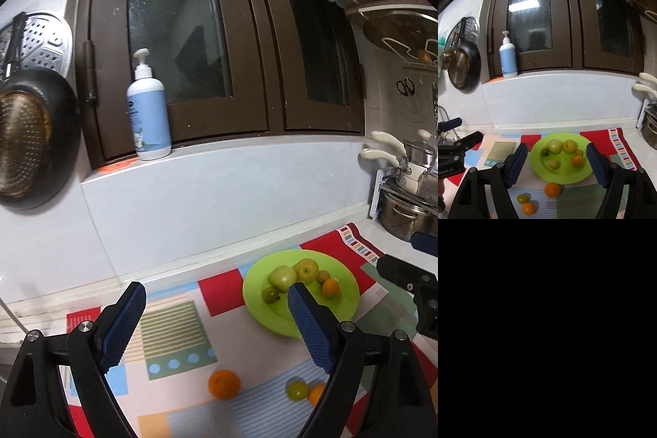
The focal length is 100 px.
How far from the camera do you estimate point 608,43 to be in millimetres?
318

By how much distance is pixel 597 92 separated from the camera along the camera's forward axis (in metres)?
0.351

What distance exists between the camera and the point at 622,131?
1.164 feet

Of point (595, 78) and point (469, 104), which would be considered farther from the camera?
point (469, 104)

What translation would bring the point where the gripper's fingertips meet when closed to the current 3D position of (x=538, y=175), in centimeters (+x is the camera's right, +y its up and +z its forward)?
(-4.2, -13.6, 11.9)

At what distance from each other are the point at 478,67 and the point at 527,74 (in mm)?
206

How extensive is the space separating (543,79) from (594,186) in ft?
1.201

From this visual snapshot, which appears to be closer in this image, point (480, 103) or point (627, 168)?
point (627, 168)

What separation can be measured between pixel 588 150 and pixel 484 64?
18.63 inches

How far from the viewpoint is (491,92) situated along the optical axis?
0.370m

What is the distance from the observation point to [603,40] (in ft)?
1.034

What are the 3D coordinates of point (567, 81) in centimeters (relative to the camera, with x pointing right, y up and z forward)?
(6.5, 9.4, 34.3)

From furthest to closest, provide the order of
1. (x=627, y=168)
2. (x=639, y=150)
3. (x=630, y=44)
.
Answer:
(x=630, y=44) → (x=639, y=150) → (x=627, y=168)

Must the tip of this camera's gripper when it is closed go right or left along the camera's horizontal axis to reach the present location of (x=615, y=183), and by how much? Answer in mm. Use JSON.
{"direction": "right", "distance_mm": 32}

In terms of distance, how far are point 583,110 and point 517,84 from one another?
0.269 meters

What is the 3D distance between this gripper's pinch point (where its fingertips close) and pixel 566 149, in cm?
19.9

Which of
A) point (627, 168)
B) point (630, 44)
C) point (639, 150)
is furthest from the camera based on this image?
point (630, 44)

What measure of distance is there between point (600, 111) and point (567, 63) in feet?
0.774

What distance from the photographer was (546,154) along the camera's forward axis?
314mm

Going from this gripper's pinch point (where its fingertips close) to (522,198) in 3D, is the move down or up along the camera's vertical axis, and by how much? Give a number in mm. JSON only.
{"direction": "down", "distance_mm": 167}

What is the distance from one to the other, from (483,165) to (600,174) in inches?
15.27

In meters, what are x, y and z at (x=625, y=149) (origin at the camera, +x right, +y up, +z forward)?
(0.290, -0.147, 0.288)

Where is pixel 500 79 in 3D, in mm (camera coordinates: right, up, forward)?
(-186, 120, 367)

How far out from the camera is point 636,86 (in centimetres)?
29.0

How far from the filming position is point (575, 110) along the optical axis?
1.274 ft

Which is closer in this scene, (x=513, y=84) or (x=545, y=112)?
(x=513, y=84)

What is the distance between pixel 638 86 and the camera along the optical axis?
0.920 ft
